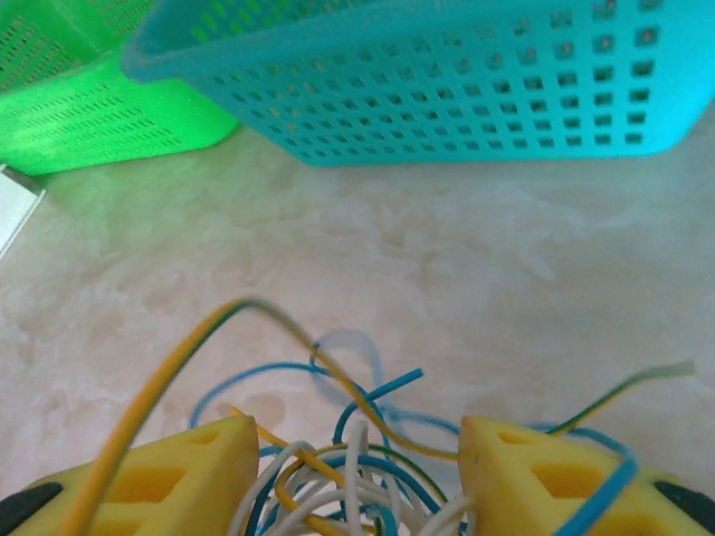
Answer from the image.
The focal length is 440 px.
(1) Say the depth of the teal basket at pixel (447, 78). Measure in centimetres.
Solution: 15.5 centimetres
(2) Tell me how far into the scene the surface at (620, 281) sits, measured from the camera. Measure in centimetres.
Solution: 16.4 centimetres
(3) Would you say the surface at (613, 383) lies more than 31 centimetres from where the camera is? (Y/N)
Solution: N
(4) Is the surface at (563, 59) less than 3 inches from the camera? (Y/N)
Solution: N
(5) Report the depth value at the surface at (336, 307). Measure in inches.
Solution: 8.4 inches
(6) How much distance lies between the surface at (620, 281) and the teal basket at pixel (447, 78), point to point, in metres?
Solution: 0.099 metres
